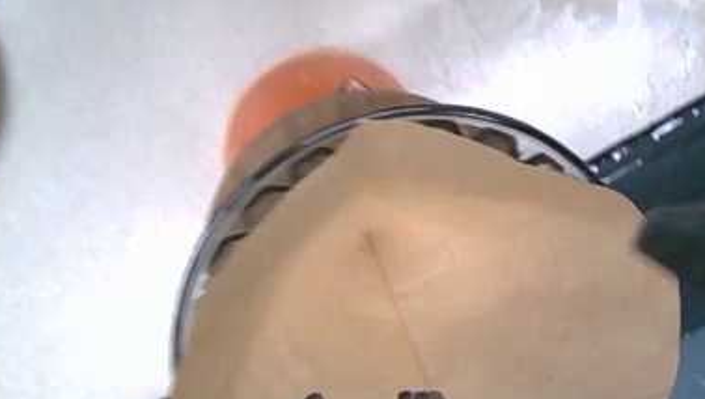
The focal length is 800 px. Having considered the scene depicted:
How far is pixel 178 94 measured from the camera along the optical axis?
1.153 feet

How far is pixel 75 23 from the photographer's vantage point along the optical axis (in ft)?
1.112

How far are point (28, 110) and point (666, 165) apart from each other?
0.958ft

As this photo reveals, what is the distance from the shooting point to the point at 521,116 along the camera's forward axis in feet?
1.232

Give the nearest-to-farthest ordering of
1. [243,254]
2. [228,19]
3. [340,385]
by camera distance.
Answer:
[243,254], [340,385], [228,19]

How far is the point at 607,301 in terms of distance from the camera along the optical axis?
0.181 meters

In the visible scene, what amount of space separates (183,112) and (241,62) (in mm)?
33

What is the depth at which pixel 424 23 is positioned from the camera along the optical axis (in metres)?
0.359

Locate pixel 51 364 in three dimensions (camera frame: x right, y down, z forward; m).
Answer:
(-0.137, 0.076, 0.373)

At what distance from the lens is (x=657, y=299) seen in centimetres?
17.4

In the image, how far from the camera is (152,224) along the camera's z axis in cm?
36.4

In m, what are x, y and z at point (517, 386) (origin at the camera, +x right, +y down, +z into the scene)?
(0.041, 0.047, 0.194)

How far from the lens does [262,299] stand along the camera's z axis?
18.0 cm

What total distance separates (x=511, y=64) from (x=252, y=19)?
0.117 meters

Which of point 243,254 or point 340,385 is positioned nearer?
point 243,254

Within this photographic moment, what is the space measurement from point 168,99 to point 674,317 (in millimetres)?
242

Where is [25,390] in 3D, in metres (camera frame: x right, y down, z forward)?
(-0.150, 0.088, 0.374)

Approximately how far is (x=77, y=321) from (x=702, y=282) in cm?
30.5

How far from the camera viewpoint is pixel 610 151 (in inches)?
15.25

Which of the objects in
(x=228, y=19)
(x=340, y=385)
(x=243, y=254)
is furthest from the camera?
(x=228, y=19)

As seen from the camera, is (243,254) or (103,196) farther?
(103,196)

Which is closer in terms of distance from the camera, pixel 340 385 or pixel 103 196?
pixel 340 385

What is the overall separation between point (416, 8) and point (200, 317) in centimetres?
23.2
